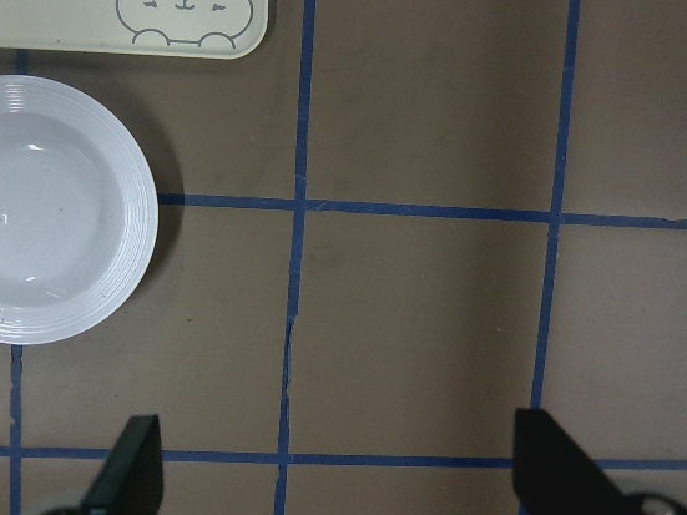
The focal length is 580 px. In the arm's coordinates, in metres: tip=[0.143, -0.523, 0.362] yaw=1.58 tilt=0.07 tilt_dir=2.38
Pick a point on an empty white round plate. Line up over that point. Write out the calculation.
Empty white round plate: at (20, 210)
Going straight down, the gripper lands at: (285, 264)
Gap right in the image ≈ -0.229 m
Gap up in the image ≈ 0.053 m
Image right, in the arm's axes = (cos(yaw), sin(yaw)) = (cos(1.58), sin(1.58)) = (-0.009, 1.000)
Image up, in the arm's axes = (-sin(yaw), cos(yaw)) = (-1.000, -0.009)
Move = gap right * image right + gap up * image up = -0.229 * (-0.009, 1.000) + 0.053 * (-1.000, -0.009) = (-0.051, -0.229) m
Target = tip + move = (0.143, -0.523) + (-0.051, -0.229) = (0.092, -0.752) m
Length of the move = sqrt((-0.051)^2 + (-0.229)^2) = 0.235 m
Lined up already (within 0.02 m)? 0.235 >= 0.02, so no
